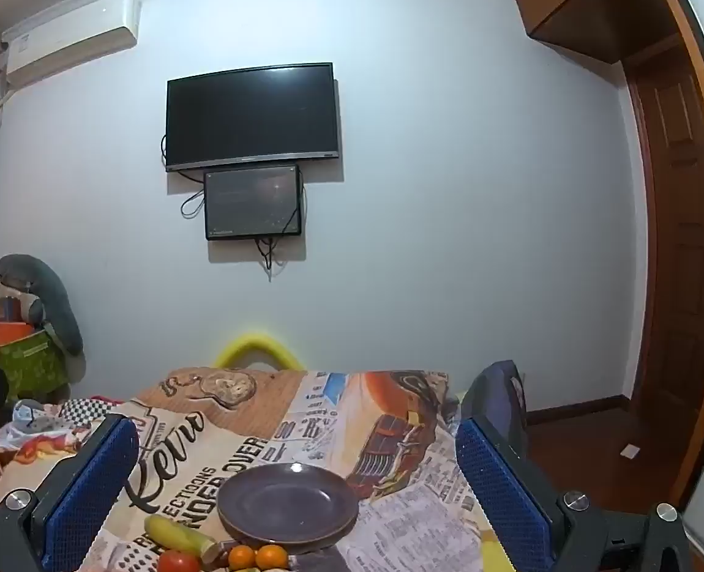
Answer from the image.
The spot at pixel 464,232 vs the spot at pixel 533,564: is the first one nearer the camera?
No

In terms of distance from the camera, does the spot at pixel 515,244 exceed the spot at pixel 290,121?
Yes

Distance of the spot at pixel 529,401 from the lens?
Around 1.76 m.

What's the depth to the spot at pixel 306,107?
Estimated at 1.43 m.

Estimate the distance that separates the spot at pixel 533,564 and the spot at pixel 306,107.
approx 1.60 m

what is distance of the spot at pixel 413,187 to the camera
Approximately 1.58 m.

